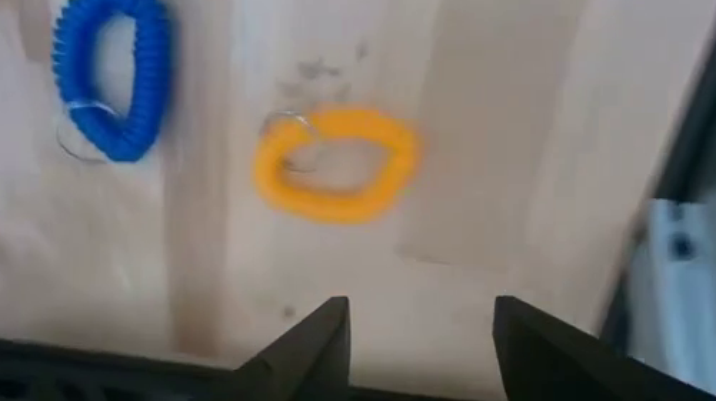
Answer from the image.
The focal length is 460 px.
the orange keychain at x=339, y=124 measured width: 0.060 m
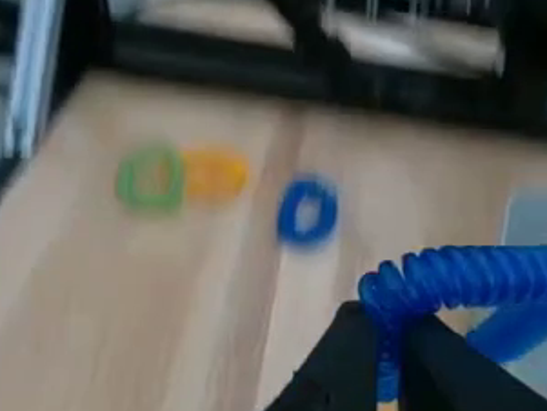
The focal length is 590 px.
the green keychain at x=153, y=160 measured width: 0.044 m
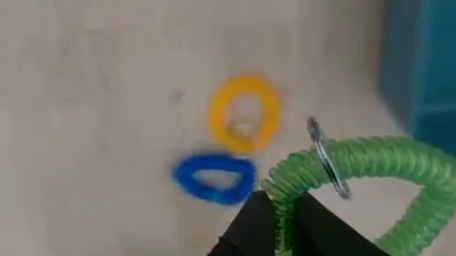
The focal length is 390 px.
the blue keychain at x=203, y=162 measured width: 0.034 m
